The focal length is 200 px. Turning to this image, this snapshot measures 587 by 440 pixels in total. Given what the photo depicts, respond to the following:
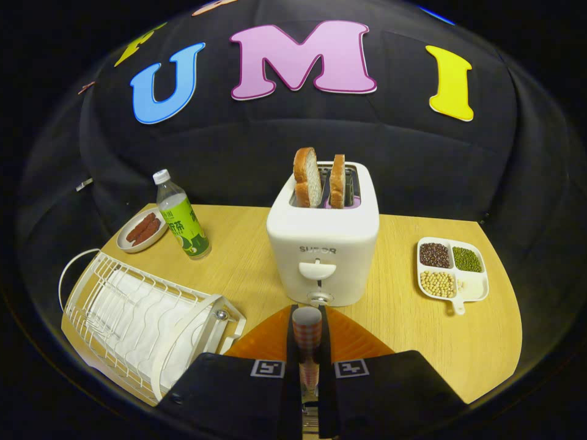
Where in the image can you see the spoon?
(307, 333)

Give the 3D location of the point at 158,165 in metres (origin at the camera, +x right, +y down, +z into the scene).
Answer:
(-0.490, -0.225, 0.574)

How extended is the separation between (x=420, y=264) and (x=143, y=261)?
602 mm

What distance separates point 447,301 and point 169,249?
1.948 ft

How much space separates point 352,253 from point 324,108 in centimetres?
40.1

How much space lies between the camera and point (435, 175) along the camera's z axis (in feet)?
1.49

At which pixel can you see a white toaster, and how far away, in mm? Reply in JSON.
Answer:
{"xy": [321, 244], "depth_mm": 184}

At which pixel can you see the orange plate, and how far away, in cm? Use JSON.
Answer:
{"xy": [254, 345], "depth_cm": 8.3}

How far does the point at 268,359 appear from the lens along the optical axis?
0.07 metres

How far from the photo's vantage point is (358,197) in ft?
0.77

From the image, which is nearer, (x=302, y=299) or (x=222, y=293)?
(x=302, y=299)

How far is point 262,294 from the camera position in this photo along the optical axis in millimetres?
306

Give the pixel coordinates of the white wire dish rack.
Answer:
(123, 305)

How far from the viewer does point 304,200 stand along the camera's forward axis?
243 millimetres

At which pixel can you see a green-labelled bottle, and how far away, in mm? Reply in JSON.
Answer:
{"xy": [182, 220], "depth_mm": 327}

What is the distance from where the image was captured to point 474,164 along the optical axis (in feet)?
1.29

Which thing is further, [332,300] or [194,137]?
[194,137]

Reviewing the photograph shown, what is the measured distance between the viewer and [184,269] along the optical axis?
0.37m

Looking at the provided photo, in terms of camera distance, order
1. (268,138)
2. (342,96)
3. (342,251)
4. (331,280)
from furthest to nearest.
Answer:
(268,138) → (342,96) → (331,280) → (342,251)

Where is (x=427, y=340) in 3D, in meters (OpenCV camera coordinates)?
(0.184, 0.193, 0.182)

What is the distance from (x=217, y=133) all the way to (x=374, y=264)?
53.0cm

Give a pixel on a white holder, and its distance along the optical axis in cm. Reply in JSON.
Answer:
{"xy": [202, 330], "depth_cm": 17.6}

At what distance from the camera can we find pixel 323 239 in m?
0.18
